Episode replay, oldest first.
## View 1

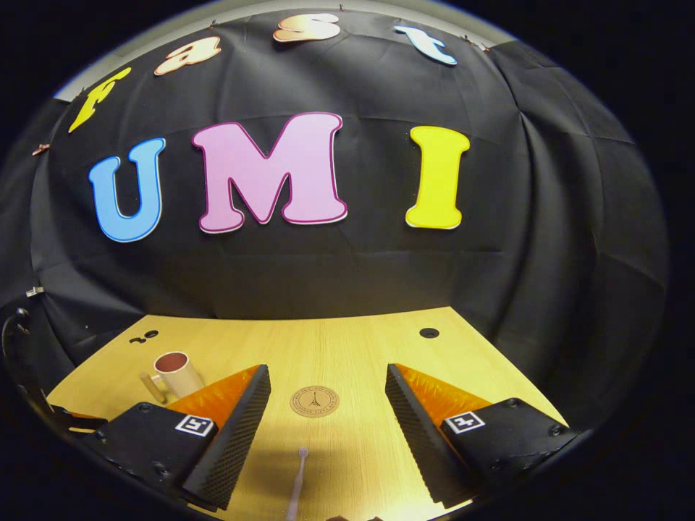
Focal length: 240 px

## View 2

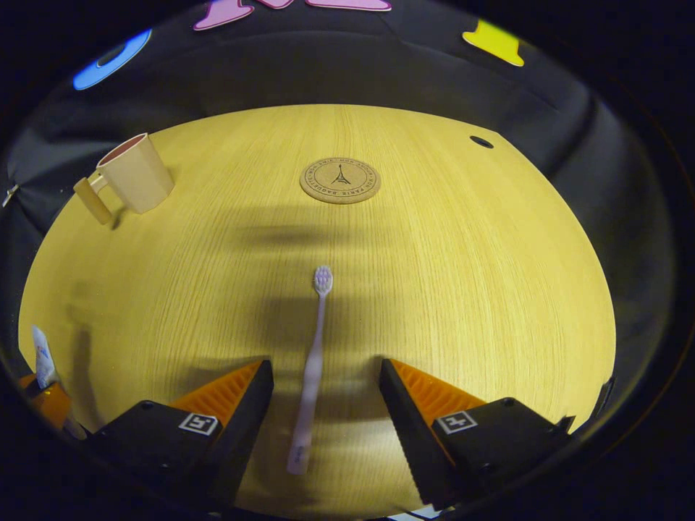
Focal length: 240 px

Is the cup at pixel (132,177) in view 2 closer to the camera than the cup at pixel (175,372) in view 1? yes
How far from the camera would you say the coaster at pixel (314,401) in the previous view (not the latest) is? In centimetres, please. around 34.8 cm
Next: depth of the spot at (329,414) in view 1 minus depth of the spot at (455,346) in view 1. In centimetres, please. around -17.9 cm
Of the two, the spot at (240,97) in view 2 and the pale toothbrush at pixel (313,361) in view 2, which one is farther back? the spot at (240,97) in view 2
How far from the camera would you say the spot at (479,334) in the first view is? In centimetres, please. around 52.2 cm
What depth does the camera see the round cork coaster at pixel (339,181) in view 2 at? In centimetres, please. around 25.3 cm
